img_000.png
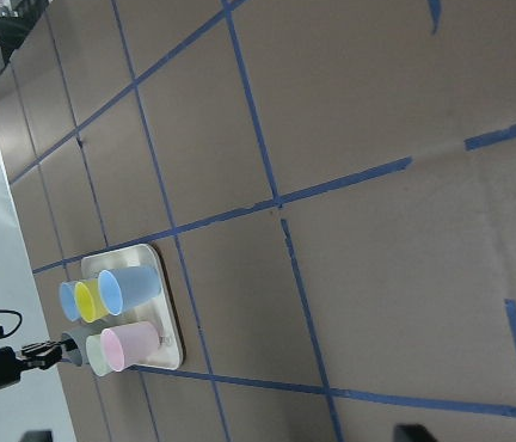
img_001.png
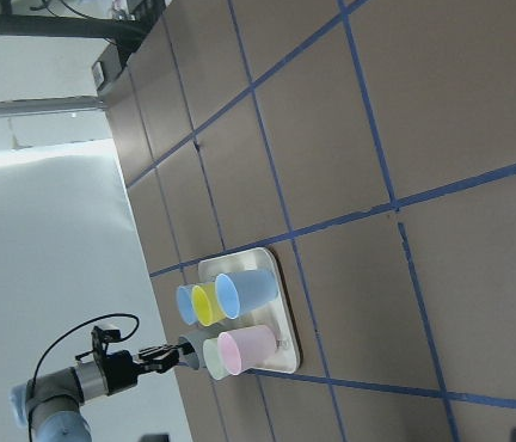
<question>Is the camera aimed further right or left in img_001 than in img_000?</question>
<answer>Left.</answer>
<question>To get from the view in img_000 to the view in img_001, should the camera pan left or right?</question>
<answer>Left.</answer>
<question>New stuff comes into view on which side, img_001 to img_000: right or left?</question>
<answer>Right.</answer>
